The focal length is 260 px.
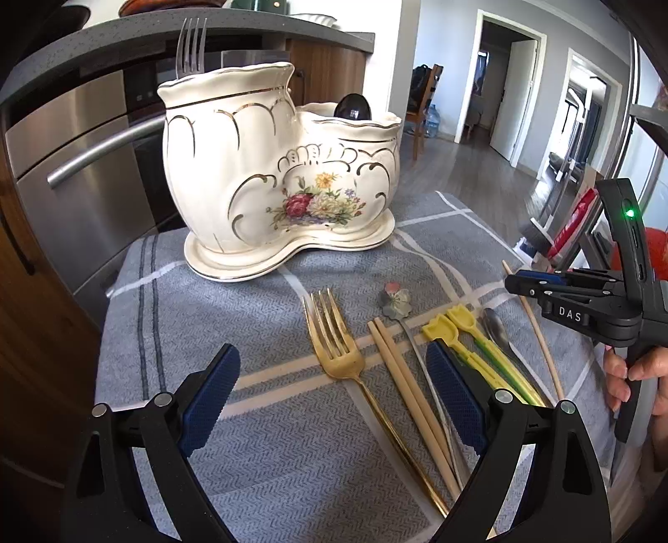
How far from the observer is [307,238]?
7.89 inches

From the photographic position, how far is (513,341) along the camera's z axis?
17.0cm

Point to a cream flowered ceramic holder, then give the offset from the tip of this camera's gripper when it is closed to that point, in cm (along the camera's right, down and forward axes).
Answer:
(271, 175), offset (-3.5, -9.1, 0.2)

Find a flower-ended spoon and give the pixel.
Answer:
(394,300)

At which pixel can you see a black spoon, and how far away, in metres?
(354, 108), 0.176 metres

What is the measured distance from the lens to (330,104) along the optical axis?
18.0cm

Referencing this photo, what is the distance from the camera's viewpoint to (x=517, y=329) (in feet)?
0.586

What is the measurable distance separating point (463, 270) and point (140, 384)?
0.918 ft

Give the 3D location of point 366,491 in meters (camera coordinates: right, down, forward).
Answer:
(0.017, 0.112, 0.099)

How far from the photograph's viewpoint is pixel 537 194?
1958mm

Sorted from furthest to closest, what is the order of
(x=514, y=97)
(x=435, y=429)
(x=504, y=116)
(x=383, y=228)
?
1. (x=504, y=116)
2. (x=514, y=97)
3. (x=383, y=228)
4. (x=435, y=429)

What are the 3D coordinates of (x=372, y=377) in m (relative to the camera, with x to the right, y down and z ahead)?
(0.024, 0.062, 0.149)

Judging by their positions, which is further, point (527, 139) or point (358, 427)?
point (527, 139)

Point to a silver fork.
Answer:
[190, 46]

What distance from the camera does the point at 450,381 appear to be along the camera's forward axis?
0.084 m

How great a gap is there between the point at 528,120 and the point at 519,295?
3.524 m

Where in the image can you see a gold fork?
[334,342]

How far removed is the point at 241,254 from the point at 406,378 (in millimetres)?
138

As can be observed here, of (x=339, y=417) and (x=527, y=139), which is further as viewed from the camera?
(x=527, y=139)

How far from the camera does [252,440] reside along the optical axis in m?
0.115

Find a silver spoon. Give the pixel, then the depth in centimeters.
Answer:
[494,330], 17.5 centimeters

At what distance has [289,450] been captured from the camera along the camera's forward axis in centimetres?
11.4

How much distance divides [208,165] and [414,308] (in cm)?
17.0
